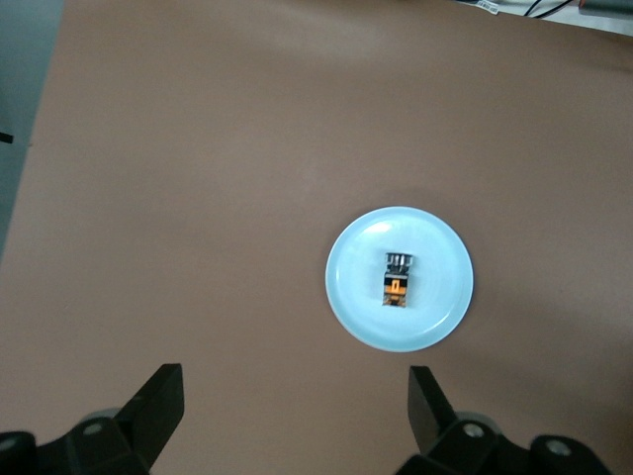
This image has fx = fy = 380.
(1) What distance separates point <440, 295> from the camera? A rough figure will do.
Solution: Roughly 19 in.
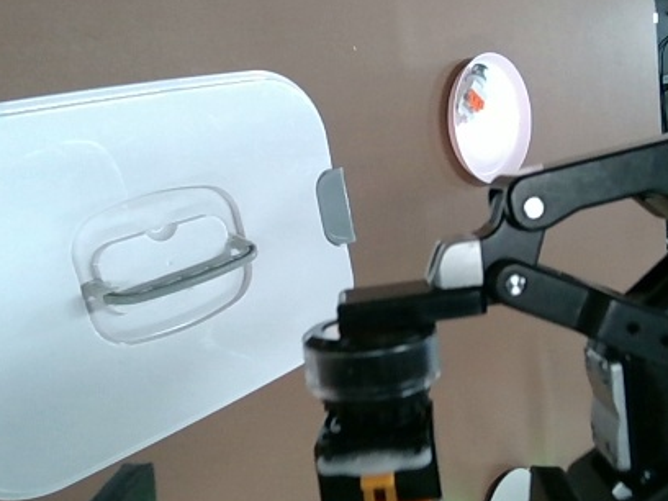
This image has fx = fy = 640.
(2) What distance separates the switch located at <377, 477> from the camera? A rough figure will do.
Solution: Roughly 6 in.
